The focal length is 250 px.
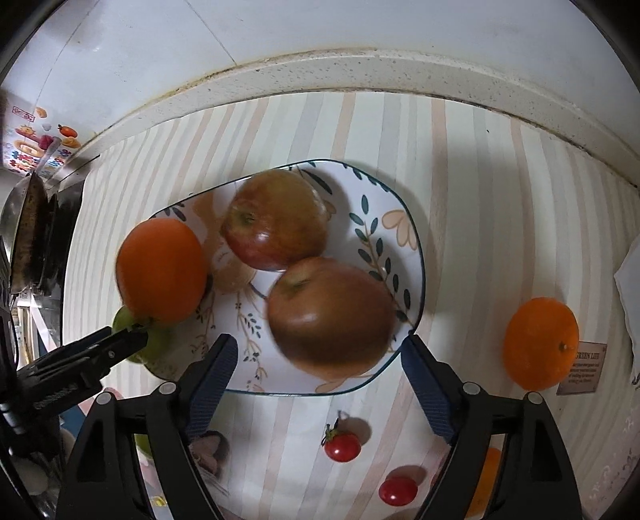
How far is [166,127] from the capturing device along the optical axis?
266 mm

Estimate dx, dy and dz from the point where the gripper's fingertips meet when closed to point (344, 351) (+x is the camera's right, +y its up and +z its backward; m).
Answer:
(0.010, 0.002, 0.026)

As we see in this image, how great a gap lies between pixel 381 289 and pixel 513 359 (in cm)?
10.7

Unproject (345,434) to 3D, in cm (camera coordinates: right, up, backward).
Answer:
(1.9, -11.5, -14.9)

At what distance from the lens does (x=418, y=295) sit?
135mm

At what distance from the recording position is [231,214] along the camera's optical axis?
134mm

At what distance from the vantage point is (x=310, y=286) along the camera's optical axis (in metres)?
0.108

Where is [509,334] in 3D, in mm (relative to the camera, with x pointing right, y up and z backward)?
(126, -41, -124)

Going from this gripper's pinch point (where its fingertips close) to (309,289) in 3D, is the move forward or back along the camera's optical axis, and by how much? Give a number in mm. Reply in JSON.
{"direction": "back", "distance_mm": 21}

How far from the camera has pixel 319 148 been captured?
196mm

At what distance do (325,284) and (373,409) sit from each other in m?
0.113

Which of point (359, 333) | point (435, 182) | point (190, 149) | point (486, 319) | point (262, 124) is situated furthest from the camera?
point (190, 149)

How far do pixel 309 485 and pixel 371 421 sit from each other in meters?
0.092

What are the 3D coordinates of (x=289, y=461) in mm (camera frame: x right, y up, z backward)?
(-25, -164, -167)

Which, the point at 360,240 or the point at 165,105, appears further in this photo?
the point at 165,105

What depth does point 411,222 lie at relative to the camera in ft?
0.457

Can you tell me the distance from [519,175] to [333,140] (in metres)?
0.168

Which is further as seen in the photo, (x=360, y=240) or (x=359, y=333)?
(x=360, y=240)

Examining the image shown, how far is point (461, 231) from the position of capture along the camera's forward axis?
0.520 feet

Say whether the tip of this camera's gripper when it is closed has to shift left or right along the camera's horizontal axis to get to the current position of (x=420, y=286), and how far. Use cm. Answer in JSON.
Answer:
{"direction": "right", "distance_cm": 5.8}

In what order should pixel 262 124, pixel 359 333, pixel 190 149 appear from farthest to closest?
pixel 190 149 → pixel 262 124 → pixel 359 333

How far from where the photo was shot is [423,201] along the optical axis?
0.168 m

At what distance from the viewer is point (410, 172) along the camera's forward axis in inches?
6.81

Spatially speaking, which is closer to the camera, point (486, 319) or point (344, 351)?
point (344, 351)

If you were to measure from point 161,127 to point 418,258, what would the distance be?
0.386 metres

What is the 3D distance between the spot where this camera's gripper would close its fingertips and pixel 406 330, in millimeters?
51

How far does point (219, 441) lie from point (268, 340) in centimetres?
12.9
